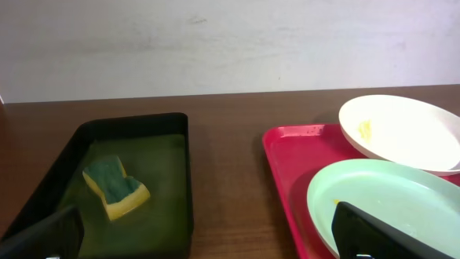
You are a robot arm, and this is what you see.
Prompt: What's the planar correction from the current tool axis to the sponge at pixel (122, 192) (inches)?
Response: left 4.1 in and down 5.3 in

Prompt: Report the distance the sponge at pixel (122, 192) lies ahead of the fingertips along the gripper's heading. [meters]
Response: about 0.173 m

